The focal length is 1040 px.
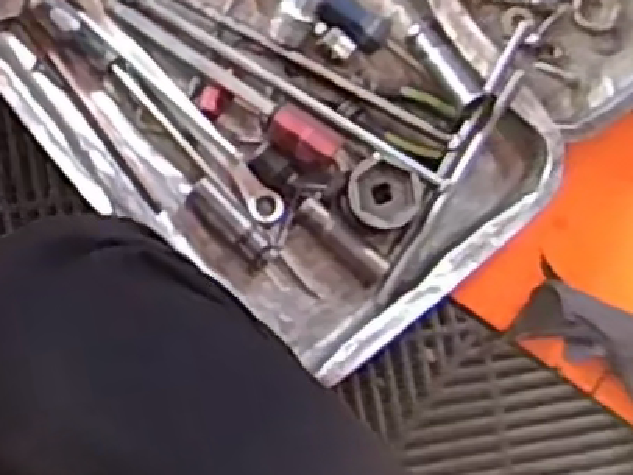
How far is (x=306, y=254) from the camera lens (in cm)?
79.4

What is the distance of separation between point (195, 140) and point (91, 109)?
0.080 m

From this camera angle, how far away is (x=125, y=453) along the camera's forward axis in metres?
0.409

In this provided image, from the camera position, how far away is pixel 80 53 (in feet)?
2.466

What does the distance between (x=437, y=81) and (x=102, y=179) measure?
0.843 ft

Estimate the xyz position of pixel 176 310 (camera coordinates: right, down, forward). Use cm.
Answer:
(-6.0, 3.1, 44.3)

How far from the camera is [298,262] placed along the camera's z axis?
2.558 feet

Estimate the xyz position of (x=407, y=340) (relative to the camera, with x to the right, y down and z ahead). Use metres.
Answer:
(0.067, 0.078, 0.801)

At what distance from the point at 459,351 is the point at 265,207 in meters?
0.181

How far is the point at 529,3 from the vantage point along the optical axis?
2.736ft

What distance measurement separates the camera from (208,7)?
775 millimetres

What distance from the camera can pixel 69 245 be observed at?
43.0 centimetres

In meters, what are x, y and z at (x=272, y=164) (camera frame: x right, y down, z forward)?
(-0.033, -0.053, 0.763)

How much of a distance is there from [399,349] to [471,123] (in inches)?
6.90

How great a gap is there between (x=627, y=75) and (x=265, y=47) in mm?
277

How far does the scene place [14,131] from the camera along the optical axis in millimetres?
755

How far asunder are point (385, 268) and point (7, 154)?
29.1 cm

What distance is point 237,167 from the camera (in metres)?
0.769
